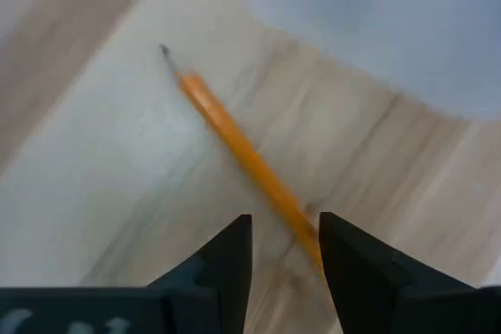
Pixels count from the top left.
The gap from the gripper tips to the orange pencil is around 0.06 meters.
